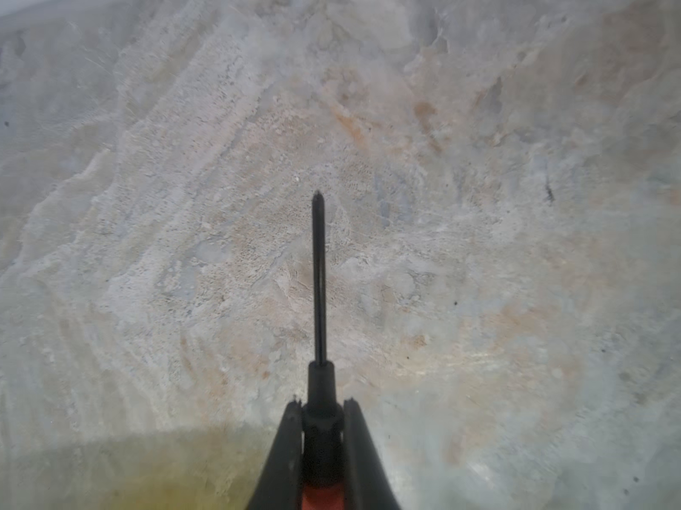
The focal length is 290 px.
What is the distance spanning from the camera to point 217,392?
169 millimetres

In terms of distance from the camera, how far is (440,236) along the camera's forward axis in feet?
0.54

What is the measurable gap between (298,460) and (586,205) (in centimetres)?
18.7

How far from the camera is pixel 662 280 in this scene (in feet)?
0.54

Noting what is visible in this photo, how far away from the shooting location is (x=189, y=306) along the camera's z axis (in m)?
0.17

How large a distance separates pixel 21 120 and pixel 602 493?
39.6 cm

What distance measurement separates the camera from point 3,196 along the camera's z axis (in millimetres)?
168

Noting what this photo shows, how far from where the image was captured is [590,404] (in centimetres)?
16.5

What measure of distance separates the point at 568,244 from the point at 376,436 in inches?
5.81

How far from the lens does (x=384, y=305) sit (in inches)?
6.57

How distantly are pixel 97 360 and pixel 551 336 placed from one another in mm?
267

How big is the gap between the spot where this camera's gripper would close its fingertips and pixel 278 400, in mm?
86

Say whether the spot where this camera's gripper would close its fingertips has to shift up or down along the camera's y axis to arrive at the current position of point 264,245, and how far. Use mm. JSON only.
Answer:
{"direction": "up", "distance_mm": 55}

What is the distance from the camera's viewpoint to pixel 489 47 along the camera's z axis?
164 millimetres

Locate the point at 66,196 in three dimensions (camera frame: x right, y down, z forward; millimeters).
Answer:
(-169, -34, 168)

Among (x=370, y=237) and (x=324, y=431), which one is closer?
(x=324, y=431)

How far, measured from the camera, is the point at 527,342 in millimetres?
166

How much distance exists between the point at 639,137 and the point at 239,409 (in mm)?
265

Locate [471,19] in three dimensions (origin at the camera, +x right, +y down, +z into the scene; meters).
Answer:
(0.073, -0.124, 0.164)

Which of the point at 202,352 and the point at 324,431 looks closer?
the point at 324,431

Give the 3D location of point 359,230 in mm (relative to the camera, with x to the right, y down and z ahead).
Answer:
(10, -13, 167)

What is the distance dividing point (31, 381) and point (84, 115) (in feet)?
0.52

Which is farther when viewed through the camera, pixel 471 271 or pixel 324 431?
pixel 471 271

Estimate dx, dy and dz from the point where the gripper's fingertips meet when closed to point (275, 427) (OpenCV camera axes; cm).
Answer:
(-3.2, 4.6, 7.4)

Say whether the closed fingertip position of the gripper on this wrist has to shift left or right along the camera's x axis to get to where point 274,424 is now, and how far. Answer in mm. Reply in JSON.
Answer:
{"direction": "left", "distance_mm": 33}
